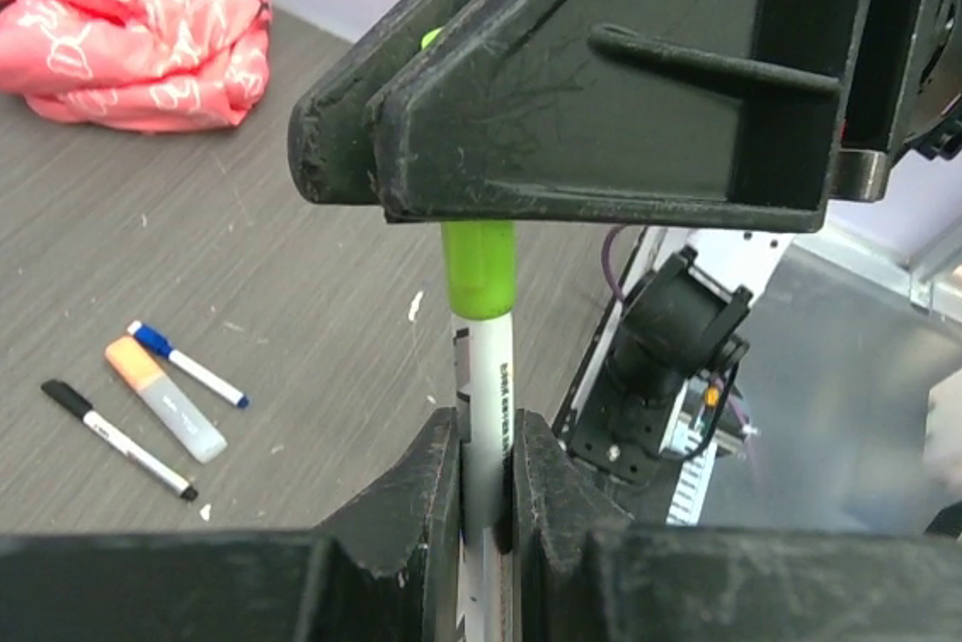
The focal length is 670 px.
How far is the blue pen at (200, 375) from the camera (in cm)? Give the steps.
Physical span ≈ 10.9 cm
Edge pixels: (132, 325), (244, 408)
Span in pixels = √((244 - 132)² + (408 - 325)²) = 139 px
Distance from the camera = focal length × physical span / span in pixels = 670 × 10.9 / 139 = 52.5 cm
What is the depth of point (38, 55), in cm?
55.3
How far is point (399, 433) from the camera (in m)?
0.519
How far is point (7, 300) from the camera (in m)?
0.512
